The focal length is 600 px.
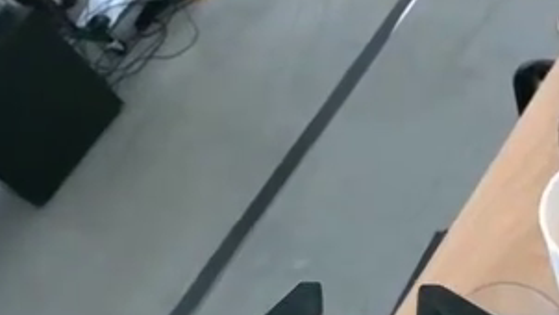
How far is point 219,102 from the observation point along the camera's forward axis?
247.7cm

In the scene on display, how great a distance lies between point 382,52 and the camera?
7.318ft

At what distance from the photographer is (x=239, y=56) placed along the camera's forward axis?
263.0 cm

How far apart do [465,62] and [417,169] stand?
461mm

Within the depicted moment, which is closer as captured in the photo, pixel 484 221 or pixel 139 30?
pixel 484 221

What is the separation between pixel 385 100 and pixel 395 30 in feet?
1.227

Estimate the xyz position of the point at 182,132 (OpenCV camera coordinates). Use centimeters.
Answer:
(-38.8, -9.7, 247.2)

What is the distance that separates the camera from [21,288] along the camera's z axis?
2.281 meters

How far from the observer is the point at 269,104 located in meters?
2.332

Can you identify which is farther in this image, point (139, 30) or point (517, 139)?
point (139, 30)

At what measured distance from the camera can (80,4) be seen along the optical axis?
338.7 centimetres

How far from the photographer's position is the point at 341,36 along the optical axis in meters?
2.398

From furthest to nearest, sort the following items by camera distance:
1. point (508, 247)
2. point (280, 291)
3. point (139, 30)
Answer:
point (139, 30) > point (280, 291) > point (508, 247)

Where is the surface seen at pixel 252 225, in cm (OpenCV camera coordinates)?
(-8.5, 22.3, 196.2)

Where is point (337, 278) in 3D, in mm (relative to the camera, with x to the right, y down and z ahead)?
(166, 343, 1668)

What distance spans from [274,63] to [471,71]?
841 mm

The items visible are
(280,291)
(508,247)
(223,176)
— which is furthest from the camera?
(223,176)

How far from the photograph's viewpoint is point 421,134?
1.881m

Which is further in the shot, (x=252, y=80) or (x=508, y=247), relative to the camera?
(x=252, y=80)

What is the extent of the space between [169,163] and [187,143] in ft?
0.360

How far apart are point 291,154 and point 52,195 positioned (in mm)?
1125

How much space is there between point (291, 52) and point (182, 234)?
88.3 cm

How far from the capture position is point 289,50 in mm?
2499
